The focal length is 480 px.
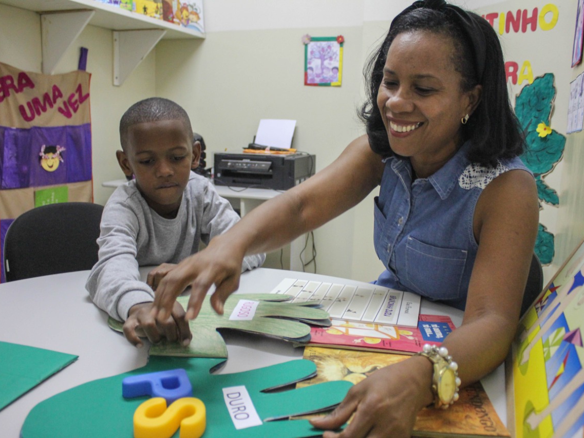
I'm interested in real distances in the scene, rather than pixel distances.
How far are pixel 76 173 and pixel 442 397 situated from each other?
2453mm

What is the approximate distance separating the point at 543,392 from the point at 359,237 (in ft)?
7.04

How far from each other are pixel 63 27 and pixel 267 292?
195 cm

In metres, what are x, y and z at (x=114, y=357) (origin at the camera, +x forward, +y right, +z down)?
(0.78, -0.29, 0.23)

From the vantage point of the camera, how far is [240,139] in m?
3.17

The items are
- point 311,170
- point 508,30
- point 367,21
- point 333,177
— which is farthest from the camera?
point 311,170

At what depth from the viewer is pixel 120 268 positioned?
101cm

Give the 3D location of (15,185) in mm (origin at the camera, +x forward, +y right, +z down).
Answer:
(2269, -1306, -160)

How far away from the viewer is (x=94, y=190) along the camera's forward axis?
110 inches

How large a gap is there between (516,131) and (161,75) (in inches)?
108

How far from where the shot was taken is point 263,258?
1292 millimetres

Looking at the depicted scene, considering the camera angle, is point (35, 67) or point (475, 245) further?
point (35, 67)

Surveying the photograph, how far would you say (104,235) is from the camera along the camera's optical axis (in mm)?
1154

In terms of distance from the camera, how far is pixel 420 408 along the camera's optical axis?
0.60m

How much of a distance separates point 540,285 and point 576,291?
1.28 feet

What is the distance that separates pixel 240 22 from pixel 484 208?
2519 millimetres

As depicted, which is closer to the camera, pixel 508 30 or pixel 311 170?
pixel 508 30

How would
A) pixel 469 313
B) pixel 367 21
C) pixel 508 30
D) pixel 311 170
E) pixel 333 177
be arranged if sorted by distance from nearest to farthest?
pixel 469 313 → pixel 333 177 → pixel 508 30 → pixel 367 21 → pixel 311 170

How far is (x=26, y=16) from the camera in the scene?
2276 mm

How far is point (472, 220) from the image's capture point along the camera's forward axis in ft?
3.13

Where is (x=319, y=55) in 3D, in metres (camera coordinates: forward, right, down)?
(2.88, 0.16, -0.99)

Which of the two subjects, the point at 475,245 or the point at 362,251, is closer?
the point at 475,245

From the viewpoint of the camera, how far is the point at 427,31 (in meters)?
0.92
